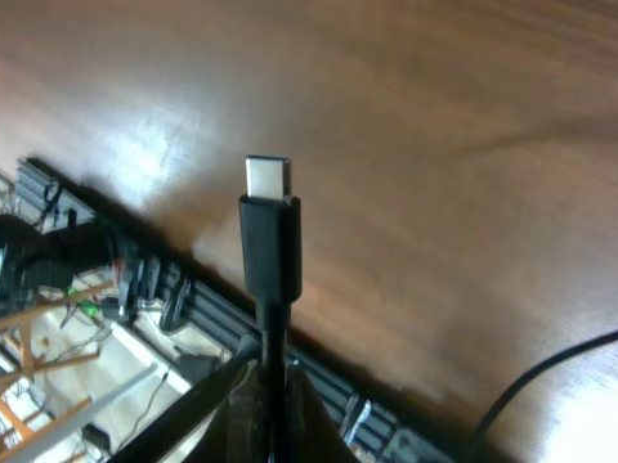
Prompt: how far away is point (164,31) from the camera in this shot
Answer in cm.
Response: About 42.3 cm from the camera.

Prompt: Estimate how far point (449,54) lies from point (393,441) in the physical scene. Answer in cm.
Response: Looks like 33.6 cm.

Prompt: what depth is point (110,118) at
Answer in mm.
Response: 488 mm from the camera.

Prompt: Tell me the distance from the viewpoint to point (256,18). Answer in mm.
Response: That's 374 mm.

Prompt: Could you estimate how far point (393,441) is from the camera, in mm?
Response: 393 mm, roughly.

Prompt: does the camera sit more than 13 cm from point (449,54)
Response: Yes

